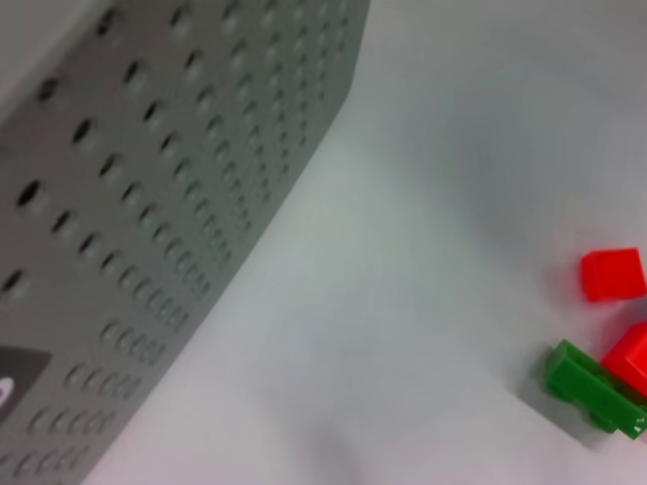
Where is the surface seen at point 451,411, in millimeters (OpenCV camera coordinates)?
(43, 53, 197)

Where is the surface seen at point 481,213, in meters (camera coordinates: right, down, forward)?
(0.058, -0.011, 0.215)

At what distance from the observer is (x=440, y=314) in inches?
8.09

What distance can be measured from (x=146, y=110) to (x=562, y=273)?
0.540 ft

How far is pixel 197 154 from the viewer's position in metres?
0.117

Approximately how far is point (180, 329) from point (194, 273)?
2.7 centimetres

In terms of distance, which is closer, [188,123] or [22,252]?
[22,252]

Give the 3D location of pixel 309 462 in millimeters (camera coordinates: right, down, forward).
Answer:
(-2, 67, 192)

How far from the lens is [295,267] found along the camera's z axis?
20.8cm

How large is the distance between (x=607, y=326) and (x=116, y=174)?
0.173 m

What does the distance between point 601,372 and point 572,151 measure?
0.079m

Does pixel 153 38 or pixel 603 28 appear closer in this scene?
pixel 153 38

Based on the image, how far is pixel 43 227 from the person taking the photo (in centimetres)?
8.3

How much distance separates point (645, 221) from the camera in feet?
0.709

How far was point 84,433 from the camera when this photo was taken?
0.149 metres

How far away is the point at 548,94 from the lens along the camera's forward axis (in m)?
0.229

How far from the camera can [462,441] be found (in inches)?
7.68

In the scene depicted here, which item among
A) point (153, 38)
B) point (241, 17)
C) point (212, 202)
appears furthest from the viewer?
point (212, 202)

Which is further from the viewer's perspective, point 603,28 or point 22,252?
point 603,28

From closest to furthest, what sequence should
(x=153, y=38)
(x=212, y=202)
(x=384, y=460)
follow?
(x=153, y=38)
(x=212, y=202)
(x=384, y=460)

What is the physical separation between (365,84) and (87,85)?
16.7cm

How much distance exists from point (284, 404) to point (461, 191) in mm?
95

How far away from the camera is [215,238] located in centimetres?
15.9
